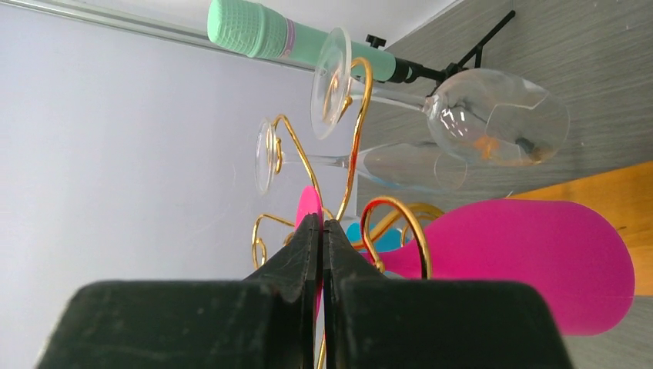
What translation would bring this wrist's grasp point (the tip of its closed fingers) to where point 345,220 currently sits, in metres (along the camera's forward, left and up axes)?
(0.719, -0.047, -0.074)

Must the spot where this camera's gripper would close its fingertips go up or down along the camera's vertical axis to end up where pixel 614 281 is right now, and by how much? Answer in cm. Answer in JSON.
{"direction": "down", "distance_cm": 3.0}

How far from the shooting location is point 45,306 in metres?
0.646

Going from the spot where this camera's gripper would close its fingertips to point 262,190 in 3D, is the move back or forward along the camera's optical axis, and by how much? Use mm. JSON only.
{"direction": "forward", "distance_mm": 153}

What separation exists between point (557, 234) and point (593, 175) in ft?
0.804

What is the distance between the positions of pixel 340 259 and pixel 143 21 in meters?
0.806

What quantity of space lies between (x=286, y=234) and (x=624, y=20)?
714mm

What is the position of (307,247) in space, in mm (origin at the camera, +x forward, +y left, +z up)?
(102, 6, -19)

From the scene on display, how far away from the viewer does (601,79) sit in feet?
1.183

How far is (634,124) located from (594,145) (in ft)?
0.125

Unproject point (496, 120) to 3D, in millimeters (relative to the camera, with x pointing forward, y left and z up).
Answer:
(230, -116, 45)

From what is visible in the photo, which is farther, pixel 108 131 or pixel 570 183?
pixel 108 131

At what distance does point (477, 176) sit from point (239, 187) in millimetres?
530

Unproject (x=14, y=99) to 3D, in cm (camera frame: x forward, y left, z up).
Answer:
(63.4, 60.4, 16.5)

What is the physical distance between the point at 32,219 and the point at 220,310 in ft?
2.729

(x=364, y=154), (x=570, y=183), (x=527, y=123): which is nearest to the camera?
(x=527, y=123)

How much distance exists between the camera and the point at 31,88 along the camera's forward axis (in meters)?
0.644

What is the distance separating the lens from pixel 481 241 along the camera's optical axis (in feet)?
0.538

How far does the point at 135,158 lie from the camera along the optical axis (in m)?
0.714

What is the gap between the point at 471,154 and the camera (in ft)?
0.810

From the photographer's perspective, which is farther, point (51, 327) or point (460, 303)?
point (51, 327)

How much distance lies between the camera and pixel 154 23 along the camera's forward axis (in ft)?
2.302

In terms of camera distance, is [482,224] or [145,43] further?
[145,43]

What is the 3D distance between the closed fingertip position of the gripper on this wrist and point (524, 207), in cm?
11.2

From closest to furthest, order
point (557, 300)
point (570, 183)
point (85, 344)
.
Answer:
point (85, 344)
point (557, 300)
point (570, 183)

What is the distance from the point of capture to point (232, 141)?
2.612 feet

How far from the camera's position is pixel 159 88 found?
0.733 meters
